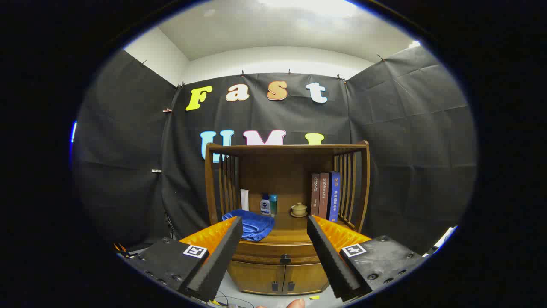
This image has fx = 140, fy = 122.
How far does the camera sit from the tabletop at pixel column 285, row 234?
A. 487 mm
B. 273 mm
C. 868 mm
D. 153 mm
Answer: A. 487 mm
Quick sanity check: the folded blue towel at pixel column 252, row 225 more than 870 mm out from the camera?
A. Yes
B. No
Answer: B. No
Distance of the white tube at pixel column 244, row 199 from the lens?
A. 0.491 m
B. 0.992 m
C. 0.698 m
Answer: C. 0.698 m
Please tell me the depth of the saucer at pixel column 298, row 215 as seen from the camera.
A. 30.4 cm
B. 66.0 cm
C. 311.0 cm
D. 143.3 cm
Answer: B. 66.0 cm
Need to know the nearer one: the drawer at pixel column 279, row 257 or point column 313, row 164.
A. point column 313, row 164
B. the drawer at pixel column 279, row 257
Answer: B. the drawer at pixel column 279, row 257
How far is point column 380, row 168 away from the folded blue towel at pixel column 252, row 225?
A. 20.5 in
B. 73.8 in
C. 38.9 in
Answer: C. 38.9 in
